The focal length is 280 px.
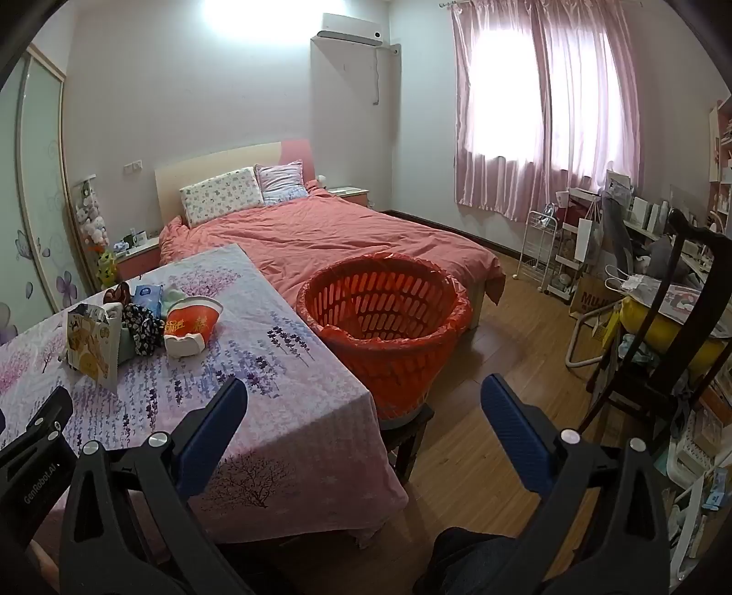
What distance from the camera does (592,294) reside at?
4.598 ft

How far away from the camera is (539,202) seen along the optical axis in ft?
6.260

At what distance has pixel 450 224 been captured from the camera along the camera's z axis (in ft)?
9.424

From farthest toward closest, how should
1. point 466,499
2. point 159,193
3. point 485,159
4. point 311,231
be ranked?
point 485,159, point 159,193, point 311,231, point 466,499

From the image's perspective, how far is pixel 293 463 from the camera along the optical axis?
0.764 ft

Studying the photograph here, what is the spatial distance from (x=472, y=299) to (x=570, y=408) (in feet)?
2.442

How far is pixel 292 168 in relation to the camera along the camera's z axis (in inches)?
91.10

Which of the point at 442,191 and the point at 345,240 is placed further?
the point at 442,191

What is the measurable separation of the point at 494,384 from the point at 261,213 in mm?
2136

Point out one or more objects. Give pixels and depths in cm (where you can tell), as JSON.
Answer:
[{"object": "dark stool", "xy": [411, 439]}, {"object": "salmon-pink quilt", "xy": [330, 233], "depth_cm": 149.9}, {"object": "wooden floor", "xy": [481, 330], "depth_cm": 149.0}]

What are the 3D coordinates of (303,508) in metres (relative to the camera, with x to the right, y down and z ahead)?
(-0.073, 0.243, 0.256)

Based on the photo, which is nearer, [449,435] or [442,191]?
[449,435]

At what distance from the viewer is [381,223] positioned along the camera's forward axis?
162.3cm

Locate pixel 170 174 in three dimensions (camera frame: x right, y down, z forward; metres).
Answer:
(-1.592, -1.014, 1.723)

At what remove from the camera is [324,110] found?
2.367 metres

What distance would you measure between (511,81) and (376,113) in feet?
5.228

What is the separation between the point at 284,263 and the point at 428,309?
0.792 metres

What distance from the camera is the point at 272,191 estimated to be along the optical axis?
219.2 centimetres
